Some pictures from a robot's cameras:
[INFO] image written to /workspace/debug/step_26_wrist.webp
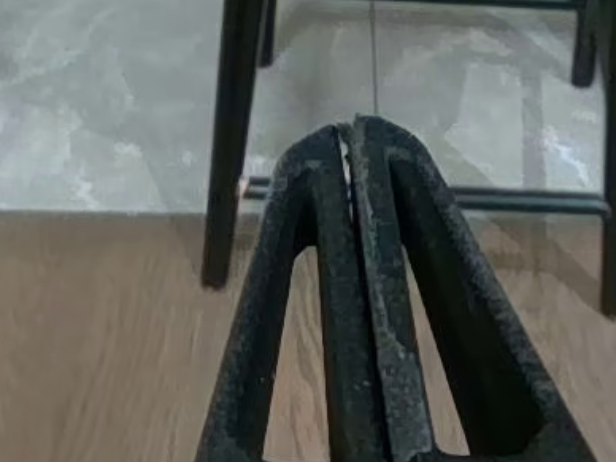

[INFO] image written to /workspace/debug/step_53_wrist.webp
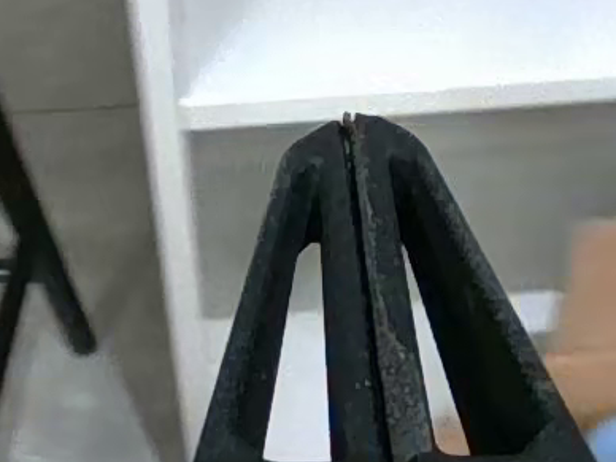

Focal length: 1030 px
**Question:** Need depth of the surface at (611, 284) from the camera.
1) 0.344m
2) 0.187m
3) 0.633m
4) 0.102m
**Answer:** 3

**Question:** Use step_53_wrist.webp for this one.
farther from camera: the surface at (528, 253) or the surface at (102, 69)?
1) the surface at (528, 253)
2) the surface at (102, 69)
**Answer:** 2

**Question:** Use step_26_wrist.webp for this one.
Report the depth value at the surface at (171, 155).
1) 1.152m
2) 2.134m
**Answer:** 1

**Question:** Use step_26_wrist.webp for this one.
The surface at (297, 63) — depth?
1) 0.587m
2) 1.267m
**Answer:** 2

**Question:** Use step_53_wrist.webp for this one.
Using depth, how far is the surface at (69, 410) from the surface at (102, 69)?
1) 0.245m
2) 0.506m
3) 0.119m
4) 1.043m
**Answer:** 2

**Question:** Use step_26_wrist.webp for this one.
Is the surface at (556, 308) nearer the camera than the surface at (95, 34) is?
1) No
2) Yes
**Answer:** 2

